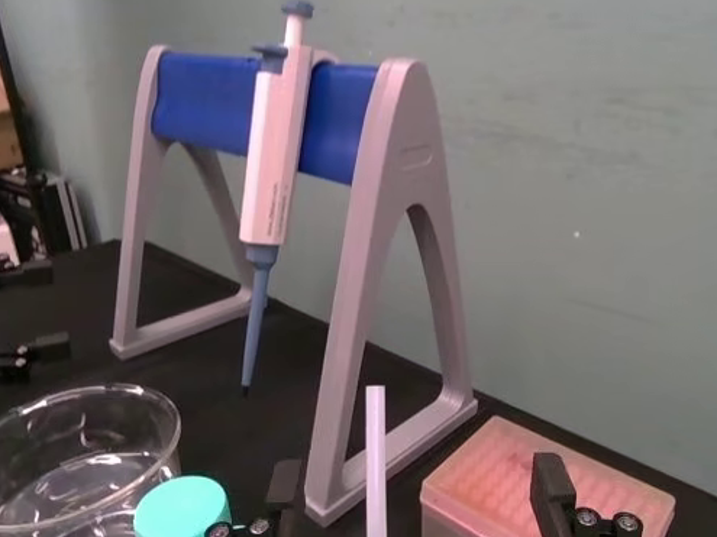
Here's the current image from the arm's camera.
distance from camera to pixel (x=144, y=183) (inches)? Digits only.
19.9
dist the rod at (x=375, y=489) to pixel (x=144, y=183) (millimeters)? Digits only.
396
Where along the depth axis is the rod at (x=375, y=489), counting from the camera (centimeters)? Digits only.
19.5
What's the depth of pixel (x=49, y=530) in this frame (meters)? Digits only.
0.219
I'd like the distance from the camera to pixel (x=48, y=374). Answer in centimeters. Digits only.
52.8
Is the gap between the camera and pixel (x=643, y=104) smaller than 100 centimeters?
yes
